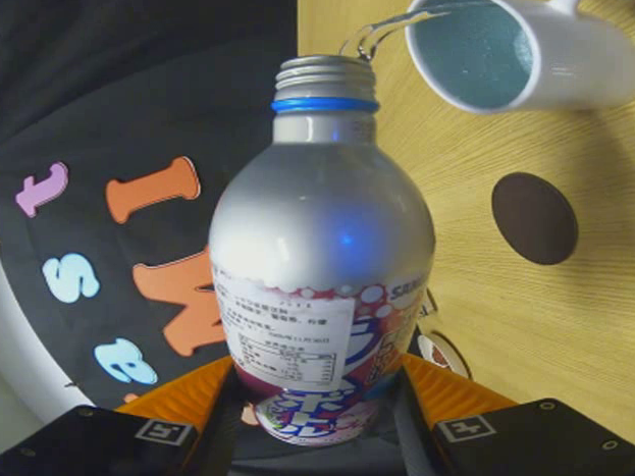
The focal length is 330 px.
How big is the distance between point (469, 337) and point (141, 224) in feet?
2.49

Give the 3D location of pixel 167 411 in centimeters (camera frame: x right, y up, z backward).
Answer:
(-4.8, -6.5, -8.7)

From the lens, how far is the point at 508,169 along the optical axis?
0.20 m

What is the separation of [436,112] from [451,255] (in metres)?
0.18

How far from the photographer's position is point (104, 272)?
746mm

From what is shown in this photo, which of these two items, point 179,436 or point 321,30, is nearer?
point 179,436

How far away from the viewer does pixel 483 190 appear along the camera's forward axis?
238 millimetres

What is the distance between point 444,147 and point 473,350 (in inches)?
11.53

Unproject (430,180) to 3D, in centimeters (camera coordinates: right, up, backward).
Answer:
(11.5, 6.6, -32.0)

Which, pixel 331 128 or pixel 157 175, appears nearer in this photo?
pixel 331 128

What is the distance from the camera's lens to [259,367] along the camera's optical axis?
96 mm

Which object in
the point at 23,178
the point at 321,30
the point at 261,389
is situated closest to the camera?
the point at 261,389

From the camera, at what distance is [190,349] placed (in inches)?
31.72

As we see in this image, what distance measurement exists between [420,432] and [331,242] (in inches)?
2.72

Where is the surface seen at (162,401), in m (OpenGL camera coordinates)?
(-0.053, -0.064, -0.093)

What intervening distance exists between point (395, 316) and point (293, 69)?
8.3 cm

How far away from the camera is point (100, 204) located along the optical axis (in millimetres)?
728

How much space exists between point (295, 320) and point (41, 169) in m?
1.01

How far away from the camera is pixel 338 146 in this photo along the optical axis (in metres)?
0.08

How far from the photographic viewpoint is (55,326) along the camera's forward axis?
0.73 m

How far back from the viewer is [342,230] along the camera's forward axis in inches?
2.95

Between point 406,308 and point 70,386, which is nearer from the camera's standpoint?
point 406,308

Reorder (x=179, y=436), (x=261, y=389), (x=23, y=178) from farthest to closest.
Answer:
(x=23, y=178)
(x=261, y=389)
(x=179, y=436)
